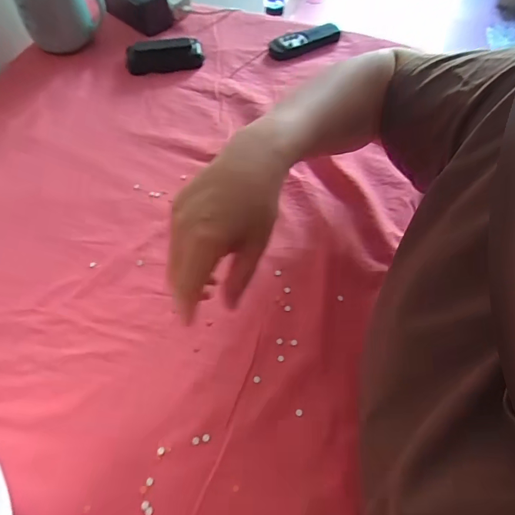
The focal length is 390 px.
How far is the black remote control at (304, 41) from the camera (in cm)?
57.0
